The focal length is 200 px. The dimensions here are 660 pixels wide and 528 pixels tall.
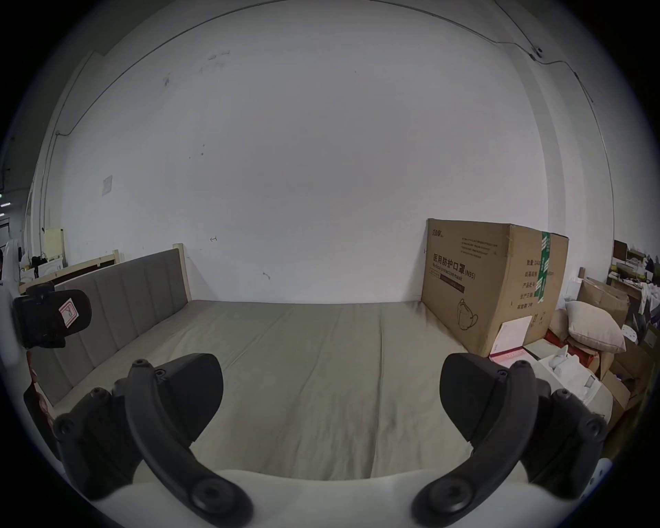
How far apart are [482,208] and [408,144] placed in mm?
642

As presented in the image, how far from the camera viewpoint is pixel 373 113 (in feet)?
2.88

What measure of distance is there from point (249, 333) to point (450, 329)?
0.90m

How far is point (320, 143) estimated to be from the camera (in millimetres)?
923

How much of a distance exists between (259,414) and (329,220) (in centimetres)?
90.5

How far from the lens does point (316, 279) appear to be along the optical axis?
1.09 meters

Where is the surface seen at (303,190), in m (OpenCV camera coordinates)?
(-0.140, -0.389, 0.983)

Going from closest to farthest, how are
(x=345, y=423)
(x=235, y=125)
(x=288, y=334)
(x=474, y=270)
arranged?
(x=345, y=423) → (x=474, y=270) → (x=288, y=334) → (x=235, y=125)

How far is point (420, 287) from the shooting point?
3.642 ft

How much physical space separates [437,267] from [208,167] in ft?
4.69

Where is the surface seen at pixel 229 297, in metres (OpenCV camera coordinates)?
(-0.628, 0.207, 1.114)

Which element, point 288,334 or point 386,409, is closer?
point 386,409

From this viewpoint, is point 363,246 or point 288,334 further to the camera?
point 363,246

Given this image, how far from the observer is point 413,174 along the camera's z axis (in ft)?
3.15

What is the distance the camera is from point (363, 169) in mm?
958

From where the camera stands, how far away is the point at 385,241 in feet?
3.44

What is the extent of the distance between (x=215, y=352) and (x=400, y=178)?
1.21 meters

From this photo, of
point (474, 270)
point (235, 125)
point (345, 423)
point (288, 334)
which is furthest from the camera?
point (235, 125)

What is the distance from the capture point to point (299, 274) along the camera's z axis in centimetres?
108.4

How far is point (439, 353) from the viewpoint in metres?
0.61

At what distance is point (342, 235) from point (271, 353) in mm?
678

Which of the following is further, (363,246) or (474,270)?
(363,246)

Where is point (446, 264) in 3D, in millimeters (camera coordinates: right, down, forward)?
(566, 3, 838)
